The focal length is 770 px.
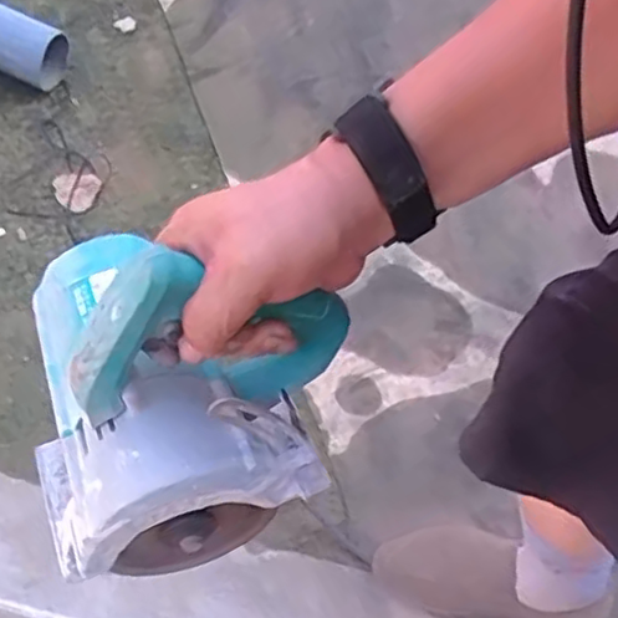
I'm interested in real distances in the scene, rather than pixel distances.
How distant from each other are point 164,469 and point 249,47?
1.034 meters

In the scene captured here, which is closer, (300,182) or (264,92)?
(300,182)

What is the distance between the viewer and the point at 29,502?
0.858m

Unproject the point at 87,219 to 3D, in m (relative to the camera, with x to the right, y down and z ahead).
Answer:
(-0.316, -0.126, 1.080)

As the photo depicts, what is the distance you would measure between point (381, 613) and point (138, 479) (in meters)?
0.565

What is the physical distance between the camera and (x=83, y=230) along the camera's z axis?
1.076 meters

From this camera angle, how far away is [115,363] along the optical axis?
0.370m

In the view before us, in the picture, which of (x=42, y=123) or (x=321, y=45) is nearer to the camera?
(x=42, y=123)

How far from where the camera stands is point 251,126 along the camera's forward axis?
1216 millimetres

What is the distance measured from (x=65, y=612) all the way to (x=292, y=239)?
633mm

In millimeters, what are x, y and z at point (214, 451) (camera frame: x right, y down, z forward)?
(-50, 75, 394)

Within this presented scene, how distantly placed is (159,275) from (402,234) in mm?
127

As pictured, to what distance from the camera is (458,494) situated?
3.136 ft

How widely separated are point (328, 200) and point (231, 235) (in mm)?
47

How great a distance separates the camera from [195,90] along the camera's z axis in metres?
1.238

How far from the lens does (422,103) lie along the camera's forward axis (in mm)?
371

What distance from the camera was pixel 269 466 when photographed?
411 millimetres

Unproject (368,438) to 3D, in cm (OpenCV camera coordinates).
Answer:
(7.1, 16.5, 98.6)

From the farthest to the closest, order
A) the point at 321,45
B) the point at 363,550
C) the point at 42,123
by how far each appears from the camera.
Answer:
the point at 321,45
the point at 42,123
the point at 363,550

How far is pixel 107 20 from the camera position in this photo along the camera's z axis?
4.195 feet

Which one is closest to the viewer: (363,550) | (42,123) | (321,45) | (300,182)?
(300,182)

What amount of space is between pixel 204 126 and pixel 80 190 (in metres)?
0.223
